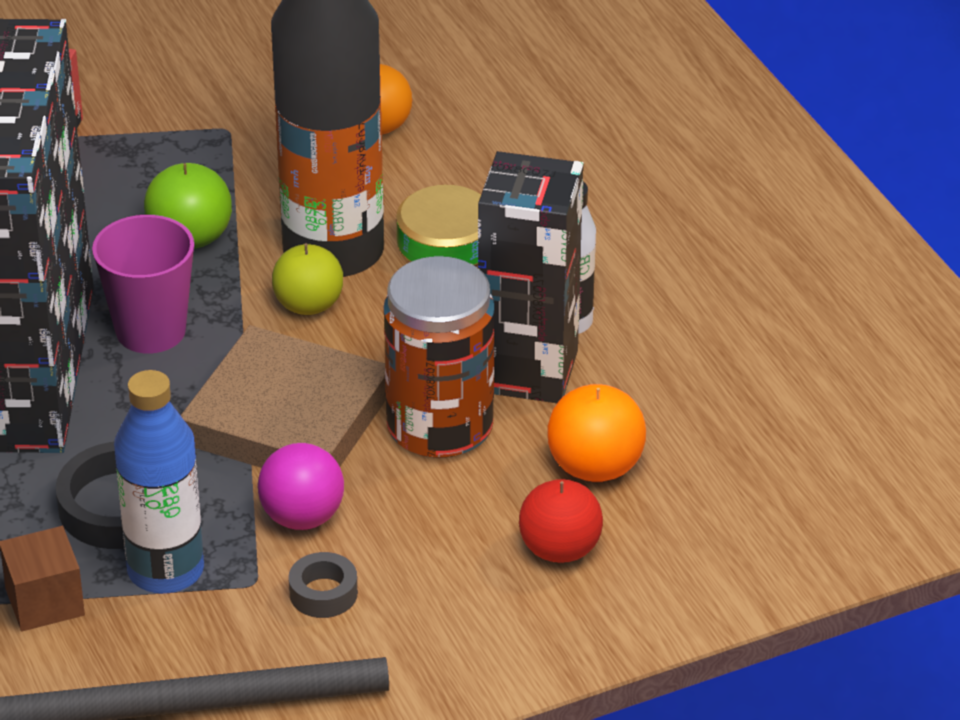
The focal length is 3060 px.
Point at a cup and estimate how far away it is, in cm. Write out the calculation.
Position in the image: (146, 280)
Opposite edges: (143, 215), (143, 352)
Size in pixels = 352 - 215 = 137 px
True size ≈ 11.3 cm
Depth = focal length × true size / size in pixels = 3060 × 11.3 / 137 = 252.4 cm
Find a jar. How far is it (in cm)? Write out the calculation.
Position in the image: (439, 357)
Opposite edges: (439, 257), (439, 457)
Size in pixels = 457 - 257 = 200 px
True size ≈ 16.0 cm
Depth = focal length × true size / size in pixels = 3060 × 16.0 / 200 = 244.8 cm
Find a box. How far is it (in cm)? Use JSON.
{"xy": [532, 271], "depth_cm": 240.0}
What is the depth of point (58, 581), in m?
2.27
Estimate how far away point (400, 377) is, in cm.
238.9
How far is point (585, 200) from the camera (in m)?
2.48
